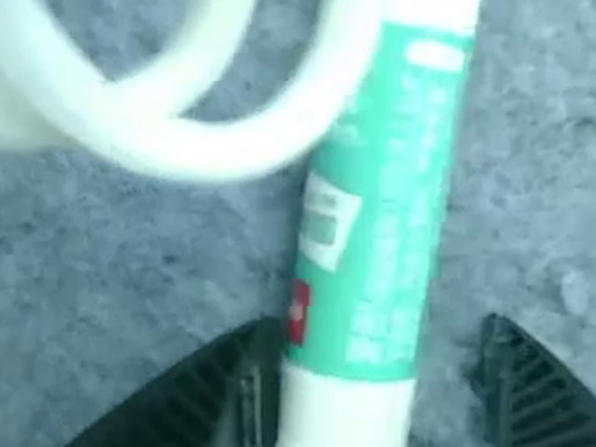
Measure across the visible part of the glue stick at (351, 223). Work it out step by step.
Physical size ≈ 2.0 cm
Edge pixels: (301, 215), (439, 237)
Size in the image = sqrt((439 - 301)^2 + (237 - 215)^2) = 140 px
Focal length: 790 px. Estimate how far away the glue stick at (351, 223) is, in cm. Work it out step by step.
Depth = focal length * physical size / size in the image = 790 * 2.0 / 140 = 11.3 cm
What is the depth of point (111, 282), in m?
0.126
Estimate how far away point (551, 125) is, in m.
0.119
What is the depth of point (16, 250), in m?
0.127
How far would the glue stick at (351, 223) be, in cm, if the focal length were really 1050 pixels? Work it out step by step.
Depth = focal length * physical size / size in the image = 1050 * 2.0 / 140 = 15.0 cm
